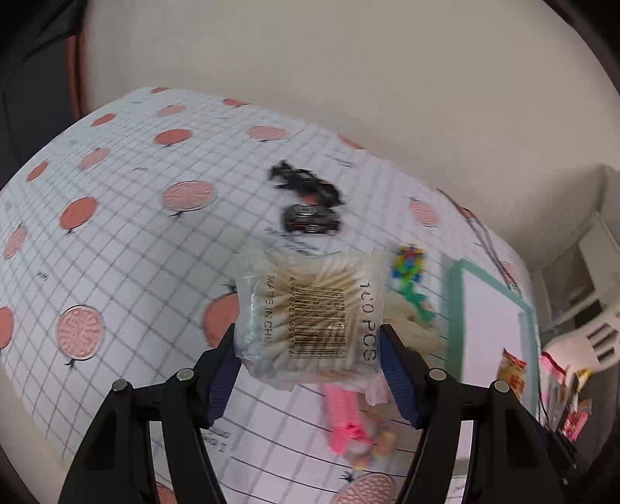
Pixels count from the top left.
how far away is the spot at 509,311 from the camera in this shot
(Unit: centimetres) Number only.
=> 31.9
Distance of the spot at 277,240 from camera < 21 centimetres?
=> No
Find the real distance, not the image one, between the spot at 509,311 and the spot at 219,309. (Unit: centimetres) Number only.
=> 47.1
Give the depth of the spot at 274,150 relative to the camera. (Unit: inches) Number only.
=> 14.4
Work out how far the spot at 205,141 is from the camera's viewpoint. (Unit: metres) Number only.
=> 0.340
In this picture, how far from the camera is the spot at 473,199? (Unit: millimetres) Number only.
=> 467
